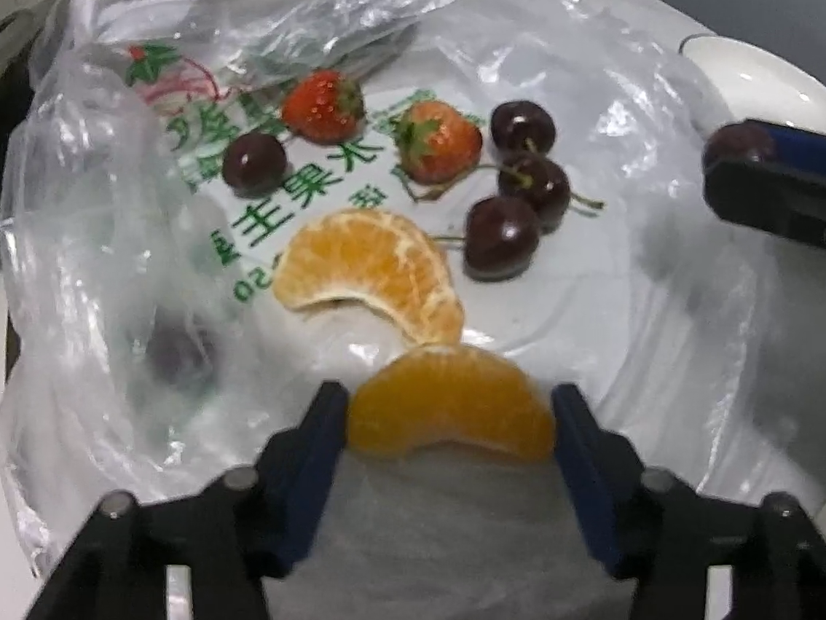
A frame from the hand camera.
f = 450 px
Suppose the image is mirrored across its horizontal midline. Is the plastic bag located at column 631, row 118 then left or right of centre?
Right

Rotating the image by a full turn, which half holds the plastic bag located at column 631, row 118, right or left?
Right

